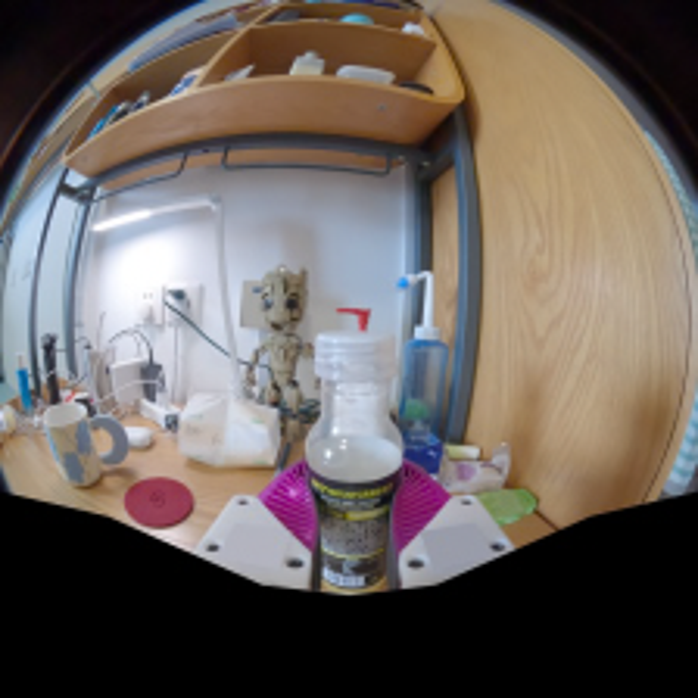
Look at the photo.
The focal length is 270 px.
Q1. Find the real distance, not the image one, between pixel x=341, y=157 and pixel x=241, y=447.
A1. 20.9 in

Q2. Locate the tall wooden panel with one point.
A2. x=578, y=282

